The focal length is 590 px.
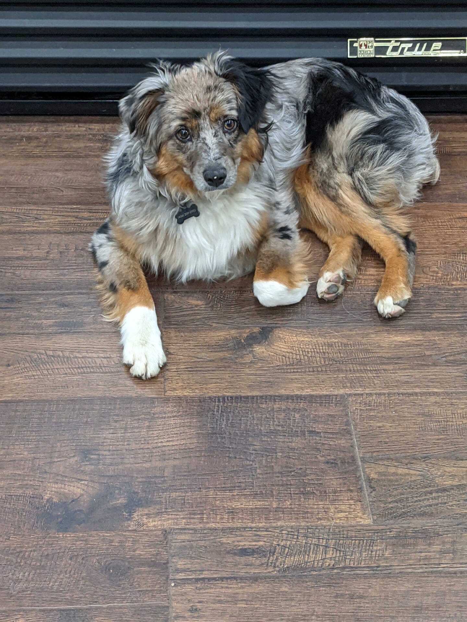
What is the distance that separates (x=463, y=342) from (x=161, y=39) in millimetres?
2519

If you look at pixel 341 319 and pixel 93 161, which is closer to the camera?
pixel 341 319

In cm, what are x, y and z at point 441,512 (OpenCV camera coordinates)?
(79, 76, 224)

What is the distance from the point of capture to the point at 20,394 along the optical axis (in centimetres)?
256

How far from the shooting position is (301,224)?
3295mm

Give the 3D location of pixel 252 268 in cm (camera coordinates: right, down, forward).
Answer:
(10, -22, 307)

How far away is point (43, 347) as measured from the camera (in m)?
2.73

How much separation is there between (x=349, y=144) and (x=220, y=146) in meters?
0.87

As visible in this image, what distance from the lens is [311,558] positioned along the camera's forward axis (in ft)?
7.00

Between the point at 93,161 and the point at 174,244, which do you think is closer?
the point at 174,244

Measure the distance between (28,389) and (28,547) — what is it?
68 centimetres

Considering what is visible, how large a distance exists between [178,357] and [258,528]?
33.6 inches

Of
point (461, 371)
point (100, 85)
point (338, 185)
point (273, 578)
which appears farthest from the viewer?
point (100, 85)

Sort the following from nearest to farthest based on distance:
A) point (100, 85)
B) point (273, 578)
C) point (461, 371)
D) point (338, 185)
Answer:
point (273, 578) < point (461, 371) < point (338, 185) < point (100, 85)

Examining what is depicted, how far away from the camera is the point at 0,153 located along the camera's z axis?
3.65 metres

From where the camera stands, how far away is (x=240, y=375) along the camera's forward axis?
8.66 ft

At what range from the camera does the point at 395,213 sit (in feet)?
10.4

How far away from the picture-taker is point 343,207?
3.11m

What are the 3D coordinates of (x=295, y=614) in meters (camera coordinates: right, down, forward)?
(0.21, 1.03, 2.01)

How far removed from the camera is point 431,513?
2240 mm

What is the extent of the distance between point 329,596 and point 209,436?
2.44ft

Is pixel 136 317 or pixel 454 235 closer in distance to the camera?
pixel 136 317

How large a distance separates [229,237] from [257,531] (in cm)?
139
